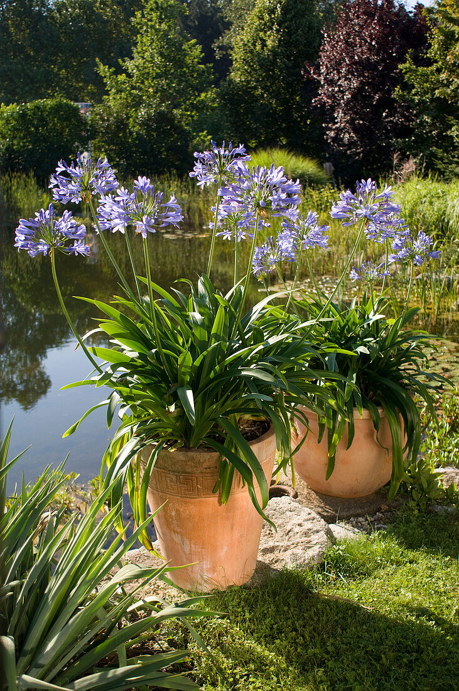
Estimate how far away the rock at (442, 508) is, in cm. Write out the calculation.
Edges: (427, 508), (457, 510)
Physical size ~ 14.7 cm
Size in pixels = sqrt((457 - 427)**2 + (510 - 508)**2) = 30 px
Focal length ~ 540 px
Distance = focal length * physical size / size in pixels = 540 * 14.7 / 30 = 264.6 cm
